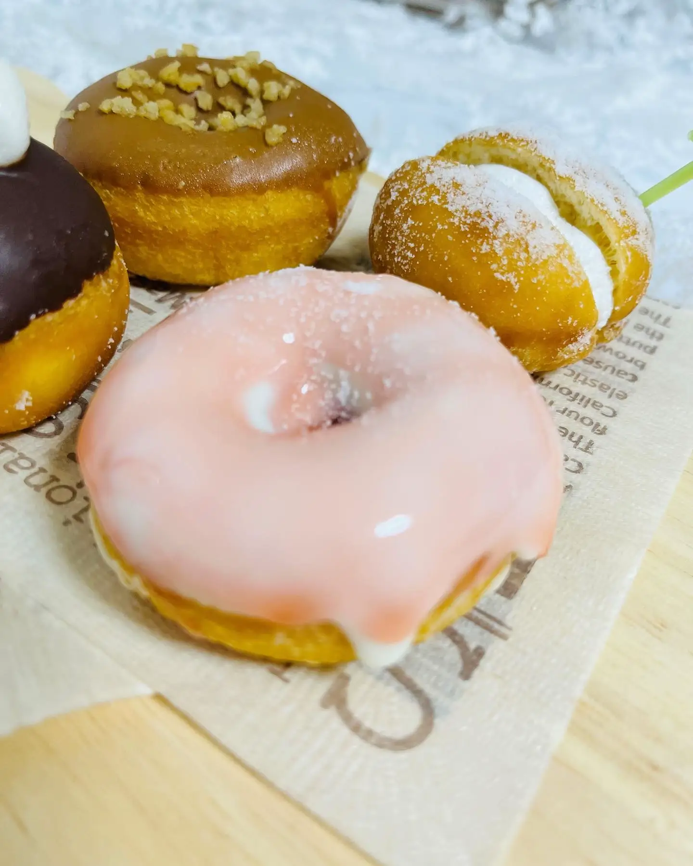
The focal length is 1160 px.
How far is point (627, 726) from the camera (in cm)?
21.3
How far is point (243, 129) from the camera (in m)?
0.279
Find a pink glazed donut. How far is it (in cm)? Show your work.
Location: (317, 465)
Opposite edges: (82, 468), (559, 462)
Apparent span = √((559 - 82)² + (468 - 462)²) = 477 px
Real span ≈ 8.5 cm
Distance = focal length · real span / apparent span = 1160 · 8.5 / 477 = 20.7 cm
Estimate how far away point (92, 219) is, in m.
0.240
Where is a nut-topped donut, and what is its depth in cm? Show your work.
Location: (214, 164)
Opposite edges: (56, 133), (354, 190)
Apparent span = √((354 - 56)² + (190 - 133)²) = 303 px
Real span ≈ 7.3 cm
Distance = focal length · real span / apparent span = 1160 · 7.3 / 303 = 27.9 cm
